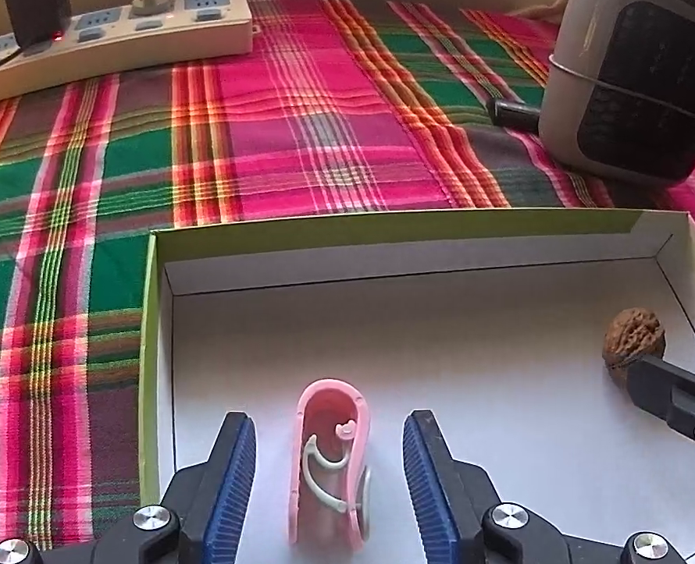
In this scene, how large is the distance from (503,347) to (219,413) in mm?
106

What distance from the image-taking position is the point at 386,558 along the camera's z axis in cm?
12.5

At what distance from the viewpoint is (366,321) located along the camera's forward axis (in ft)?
0.575

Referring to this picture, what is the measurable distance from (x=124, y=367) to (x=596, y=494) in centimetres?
17.3

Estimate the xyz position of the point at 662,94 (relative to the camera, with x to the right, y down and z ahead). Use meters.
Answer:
(0.170, -0.102, 0.204)

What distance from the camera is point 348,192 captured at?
0.716 ft

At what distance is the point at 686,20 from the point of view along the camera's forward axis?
0.562 feet

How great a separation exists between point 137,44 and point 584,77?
0.878 feet

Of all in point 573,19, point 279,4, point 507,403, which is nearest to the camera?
point 507,403

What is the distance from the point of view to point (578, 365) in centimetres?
17.5

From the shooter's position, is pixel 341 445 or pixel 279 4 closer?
pixel 341 445

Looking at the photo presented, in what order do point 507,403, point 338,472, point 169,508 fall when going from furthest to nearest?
1. point 507,403
2. point 338,472
3. point 169,508

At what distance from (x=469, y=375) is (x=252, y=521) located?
90 millimetres

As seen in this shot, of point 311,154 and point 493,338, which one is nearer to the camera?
point 493,338

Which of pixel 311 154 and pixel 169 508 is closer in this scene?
pixel 169 508

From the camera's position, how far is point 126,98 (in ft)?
0.840

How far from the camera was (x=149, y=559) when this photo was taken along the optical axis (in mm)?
66

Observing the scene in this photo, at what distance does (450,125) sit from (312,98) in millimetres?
81

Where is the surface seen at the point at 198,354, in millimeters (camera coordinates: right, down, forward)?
(-51, 25, 159)

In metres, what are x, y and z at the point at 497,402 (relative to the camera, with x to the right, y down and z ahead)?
(0.053, 0.042, 0.162)

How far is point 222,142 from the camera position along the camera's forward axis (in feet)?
0.758

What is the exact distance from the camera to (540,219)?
0.584 feet

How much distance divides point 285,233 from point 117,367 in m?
0.075
